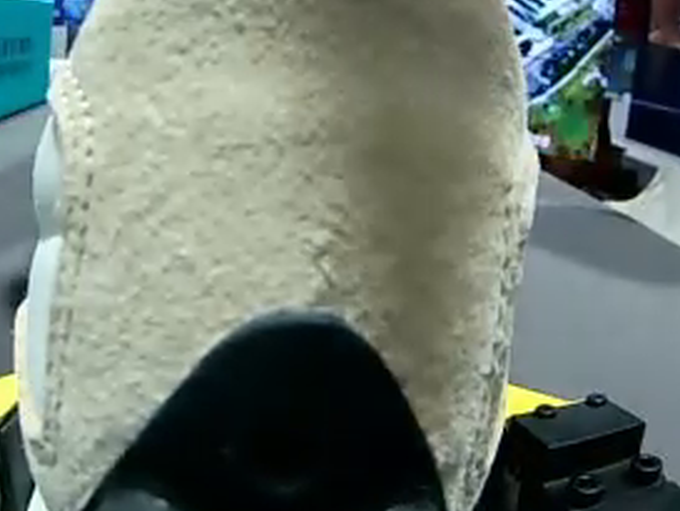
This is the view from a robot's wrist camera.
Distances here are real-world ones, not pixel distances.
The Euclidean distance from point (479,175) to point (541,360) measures 15.0cm.
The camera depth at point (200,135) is 5.8cm.
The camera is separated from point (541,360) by 19.3cm.
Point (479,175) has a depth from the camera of 6.6cm.
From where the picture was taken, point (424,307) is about 6.4cm away.
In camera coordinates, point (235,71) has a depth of 5.8cm.
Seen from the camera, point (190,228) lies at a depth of 5.8cm.
